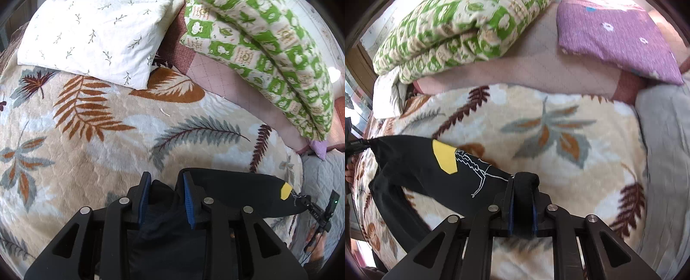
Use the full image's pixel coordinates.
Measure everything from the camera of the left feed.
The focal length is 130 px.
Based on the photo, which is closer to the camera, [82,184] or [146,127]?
[82,184]

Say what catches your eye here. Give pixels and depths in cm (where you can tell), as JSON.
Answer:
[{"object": "green-and-cream folded quilt", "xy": [269, 52]}, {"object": "white leaf-print pillow", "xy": [92, 39], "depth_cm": 14.4}]

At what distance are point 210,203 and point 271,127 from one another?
0.432m

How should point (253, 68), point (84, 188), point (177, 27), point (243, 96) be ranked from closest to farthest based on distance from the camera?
point (84, 188), point (253, 68), point (177, 27), point (243, 96)

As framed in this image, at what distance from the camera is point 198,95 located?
291mm

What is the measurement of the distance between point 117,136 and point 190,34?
0.221 metres

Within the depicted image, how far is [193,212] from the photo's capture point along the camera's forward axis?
7.0cm

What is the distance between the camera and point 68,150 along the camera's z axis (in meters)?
0.166

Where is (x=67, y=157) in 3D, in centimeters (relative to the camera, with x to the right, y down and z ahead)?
(-15.0, 2.6, 16.1)

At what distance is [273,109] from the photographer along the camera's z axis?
287 mm

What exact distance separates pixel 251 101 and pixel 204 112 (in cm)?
15.9

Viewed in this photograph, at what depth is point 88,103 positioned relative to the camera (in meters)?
0.198

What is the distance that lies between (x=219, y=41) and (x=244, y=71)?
0.253ft

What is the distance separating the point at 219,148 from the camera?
256mm

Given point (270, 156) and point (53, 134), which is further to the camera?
point (270, 156)

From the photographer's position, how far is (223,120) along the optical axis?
0.291 m

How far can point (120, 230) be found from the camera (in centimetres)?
5.3

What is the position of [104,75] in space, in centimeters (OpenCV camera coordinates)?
(-10.8, -11.5, 19.2)
